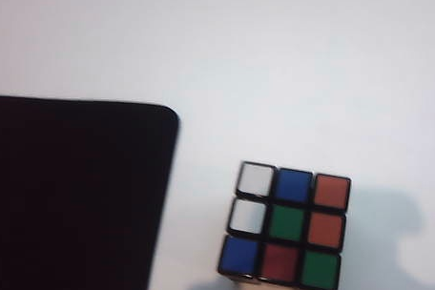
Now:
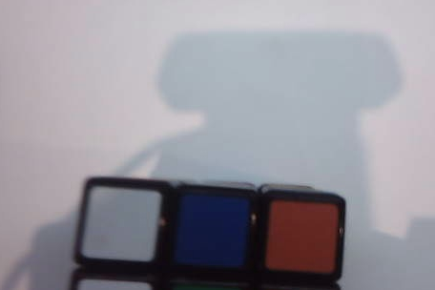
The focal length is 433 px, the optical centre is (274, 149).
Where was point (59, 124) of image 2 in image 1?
[210, 156]
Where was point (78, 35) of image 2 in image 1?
[224, 114]
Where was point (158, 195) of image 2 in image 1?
[271, 170]
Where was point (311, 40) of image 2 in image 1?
[345, 124]
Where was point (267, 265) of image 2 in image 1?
[314, 202]
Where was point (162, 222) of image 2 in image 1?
[272, 181]
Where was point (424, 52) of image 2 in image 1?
[408, 135]
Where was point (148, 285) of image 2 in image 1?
[264, 205]
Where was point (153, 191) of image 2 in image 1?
[269, 168]
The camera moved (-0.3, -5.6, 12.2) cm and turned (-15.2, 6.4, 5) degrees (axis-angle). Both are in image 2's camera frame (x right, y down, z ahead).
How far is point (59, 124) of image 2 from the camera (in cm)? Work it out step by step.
Same point in image 1: (210, 156)
Lens distortion: small
Corrected for the turn = (210, 156) rotated by (15.2, -6.4, -5) degrees = (152, 46)
Parallax in x = 152 - 59 = 93 px
Pixels from centre = 152 - 274 = -122 px
Depth = (focal length * move right - pixels from centre * move ahead) / parallax = (433 * (-0.3) - (-122) * 12.2) / 93 = (-129.9 - (-1488.4)) / 93 = 1358.5 / 93 = 14.6 cm
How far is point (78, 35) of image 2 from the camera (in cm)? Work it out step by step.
Same point in image 1: (224, 114)
Lens distortion: small
Corrected for the turn = (224, 114) rotated by (15.2, -6.4, -5) degrees = (161, -2)
Parallax in x = 161 - 78 = 83 px
Pixels from centre = 161 - 274 = -113 px
Depth = (focal length * move right - pixels from centre * move ahead) / parallax = (433 * (-0.3) - (-113) * 12.2) / 83 = (-129.9 - (-1378.6)) / 83 = 1248.7 / 83 = 15.0 cm
